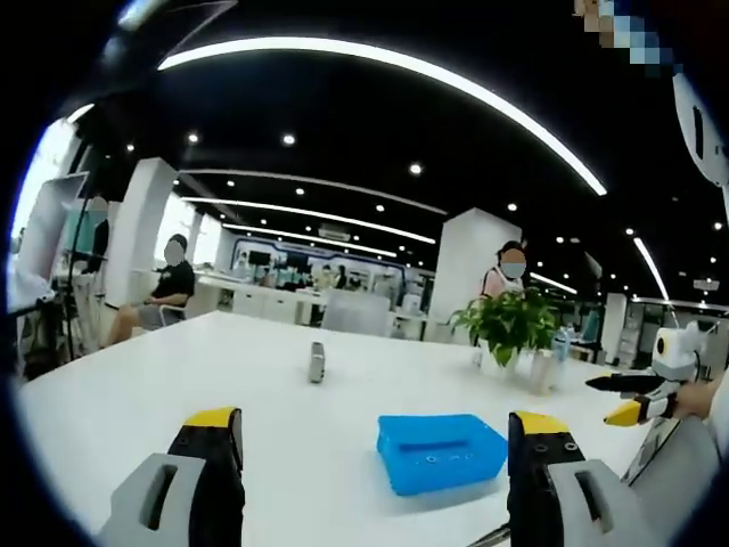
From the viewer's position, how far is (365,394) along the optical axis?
19.41 inches

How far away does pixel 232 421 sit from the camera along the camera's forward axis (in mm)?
80

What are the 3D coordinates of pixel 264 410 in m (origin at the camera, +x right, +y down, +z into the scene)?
(-0.186, 0.189, 0.333)

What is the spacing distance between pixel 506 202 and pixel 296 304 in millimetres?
3125

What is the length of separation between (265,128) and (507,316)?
3.102 meters

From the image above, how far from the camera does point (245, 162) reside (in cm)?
284.3

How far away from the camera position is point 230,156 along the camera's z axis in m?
2.631

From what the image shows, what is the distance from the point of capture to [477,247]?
9.872 feet

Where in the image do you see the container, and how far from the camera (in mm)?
(443,452), 299 mm

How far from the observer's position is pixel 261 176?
3.294m

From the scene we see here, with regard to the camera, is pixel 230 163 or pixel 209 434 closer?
pixel 209 434

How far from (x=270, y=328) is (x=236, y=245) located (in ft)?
16.378

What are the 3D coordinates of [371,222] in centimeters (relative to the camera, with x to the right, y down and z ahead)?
(-11.6, -153.8, 487.5)

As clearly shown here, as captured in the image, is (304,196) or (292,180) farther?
(304,196)

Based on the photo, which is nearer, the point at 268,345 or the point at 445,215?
the point at 268,345

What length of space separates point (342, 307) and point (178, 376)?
1415 mm

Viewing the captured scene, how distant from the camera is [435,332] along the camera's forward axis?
11.268 feet

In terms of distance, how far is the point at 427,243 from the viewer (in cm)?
498.5
